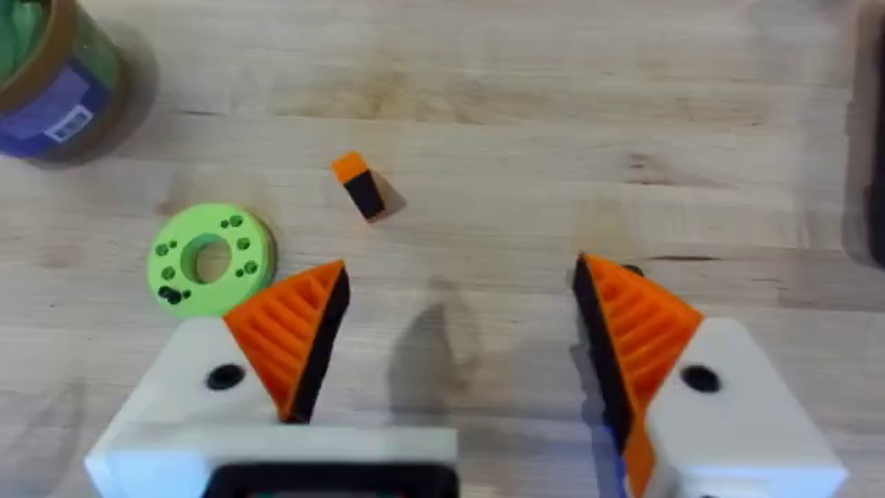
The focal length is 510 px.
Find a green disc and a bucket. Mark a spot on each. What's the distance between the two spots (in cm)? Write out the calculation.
Green disc: at (208, 223), depth ≈ 37.6 cm
Bucket: at (65, 90), depth ≈ 35.4 cm
Difference across the image ≈ 12.8 cm
Depth difference = 37.6 - 35.4 = 2.2 cm
Distance = sqrt(difference across the image^2 + depth difference^2) = sqrt(12.8^2 + 2.2^2) = 13.0 cm
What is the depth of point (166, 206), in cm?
40.1
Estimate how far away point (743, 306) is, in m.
0.374
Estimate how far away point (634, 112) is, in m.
0.414
